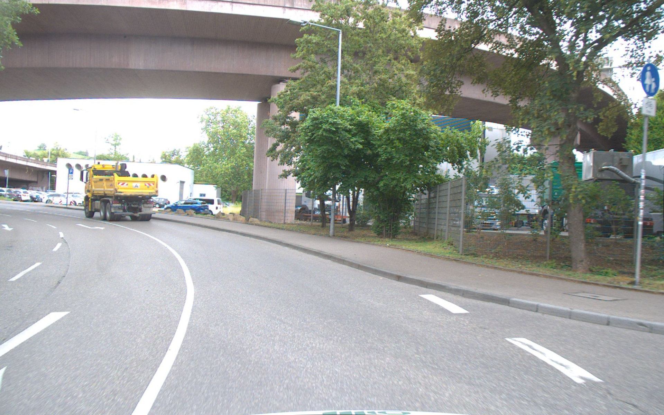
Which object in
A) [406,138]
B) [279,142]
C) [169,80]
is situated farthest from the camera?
[169,80]

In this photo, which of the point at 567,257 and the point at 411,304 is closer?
the point at 411,304

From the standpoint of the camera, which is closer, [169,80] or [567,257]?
[567,257]

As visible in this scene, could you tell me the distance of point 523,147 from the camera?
41.4 feet

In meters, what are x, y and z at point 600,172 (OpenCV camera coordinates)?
(9.93, -1.13, 21.10)

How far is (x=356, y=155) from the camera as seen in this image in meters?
22.1

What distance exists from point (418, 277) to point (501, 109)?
1629 inches

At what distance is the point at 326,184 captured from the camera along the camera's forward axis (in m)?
22.6

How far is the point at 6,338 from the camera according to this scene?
6381 millimetres

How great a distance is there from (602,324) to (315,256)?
31.5 feet

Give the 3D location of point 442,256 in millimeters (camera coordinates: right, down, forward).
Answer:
(2903, 1373, 15369)

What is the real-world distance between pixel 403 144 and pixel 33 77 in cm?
2732

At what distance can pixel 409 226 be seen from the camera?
24956 millimetres

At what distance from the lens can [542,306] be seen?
26.4 feet

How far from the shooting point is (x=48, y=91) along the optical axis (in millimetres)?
39049

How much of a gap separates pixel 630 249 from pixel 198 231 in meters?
18.6

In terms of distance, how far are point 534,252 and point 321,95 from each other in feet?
39.7

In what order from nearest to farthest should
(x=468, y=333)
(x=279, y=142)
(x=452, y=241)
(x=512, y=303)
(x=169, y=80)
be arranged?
(x=468, y=333)
(x=512, y=303)
(x=452, y=241)
(x=279, y=142)
(x=169, y=80)

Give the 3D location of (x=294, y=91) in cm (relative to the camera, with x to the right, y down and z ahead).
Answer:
(-203, -502, 2611)

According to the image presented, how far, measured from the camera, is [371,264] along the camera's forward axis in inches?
510

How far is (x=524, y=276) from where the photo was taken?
11.5 m

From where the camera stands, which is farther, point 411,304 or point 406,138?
point 406,138

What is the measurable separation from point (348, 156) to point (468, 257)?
26.2 feet
